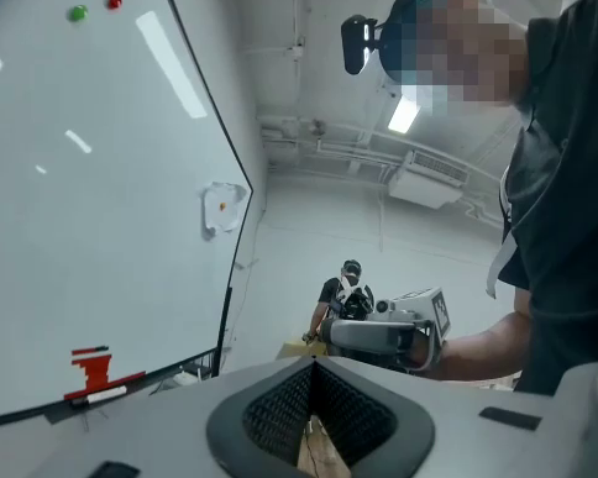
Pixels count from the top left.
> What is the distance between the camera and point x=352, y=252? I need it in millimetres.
The camera sees point x=352, y=252 at a depth of 2450 mm.
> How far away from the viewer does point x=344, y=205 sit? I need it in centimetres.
The distance from the camera to point x=344, y=205 is 271.4 cm.
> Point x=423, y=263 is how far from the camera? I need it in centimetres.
In this image, the depth of point x=423, y=263 is roughly 237.8 cm.
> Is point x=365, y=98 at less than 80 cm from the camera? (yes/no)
no
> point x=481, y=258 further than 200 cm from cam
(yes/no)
yes
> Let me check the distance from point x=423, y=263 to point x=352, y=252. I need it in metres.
The actual distance between point x=423, y=263 and point x=352, y=252 is close to 1.099 m.
